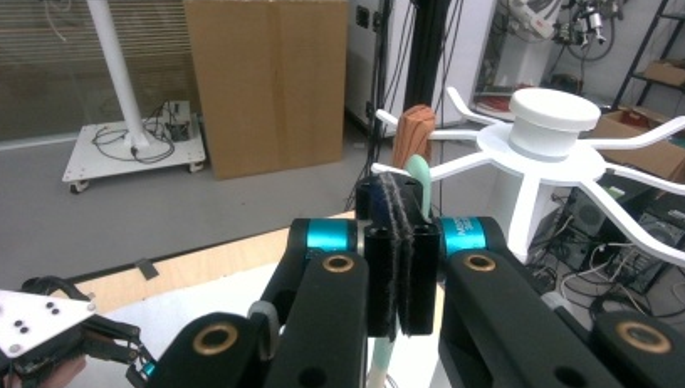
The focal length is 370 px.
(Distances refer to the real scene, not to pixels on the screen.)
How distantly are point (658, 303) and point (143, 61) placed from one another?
2.77 metres

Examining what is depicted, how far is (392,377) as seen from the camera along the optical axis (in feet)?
1.56

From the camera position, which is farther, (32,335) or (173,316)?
(173,316)

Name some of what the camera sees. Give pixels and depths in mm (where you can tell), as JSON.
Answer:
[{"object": "white hook rack", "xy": [553, 125], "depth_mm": 104}, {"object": "pale green utensil handle", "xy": [418, 178]}]

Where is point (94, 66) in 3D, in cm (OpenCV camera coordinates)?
(-145.4, -75.0, 214.3)

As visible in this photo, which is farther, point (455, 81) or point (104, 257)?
point (455, 81)

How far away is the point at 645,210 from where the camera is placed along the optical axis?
1.33 meters

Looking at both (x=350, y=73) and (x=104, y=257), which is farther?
(x=350, y=73)

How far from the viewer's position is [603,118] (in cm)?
219.3

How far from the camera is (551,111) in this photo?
0.10 m

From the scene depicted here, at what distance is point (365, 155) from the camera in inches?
88.58

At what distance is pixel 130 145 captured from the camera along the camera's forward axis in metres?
2.04

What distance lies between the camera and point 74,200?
1.78 m

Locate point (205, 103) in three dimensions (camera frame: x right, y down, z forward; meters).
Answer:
(-0.648, -0.431, 1.734)

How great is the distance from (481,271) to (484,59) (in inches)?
116.78

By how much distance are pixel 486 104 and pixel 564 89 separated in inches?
27.74

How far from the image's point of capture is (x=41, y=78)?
2.07m

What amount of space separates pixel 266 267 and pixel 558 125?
1.894 feet
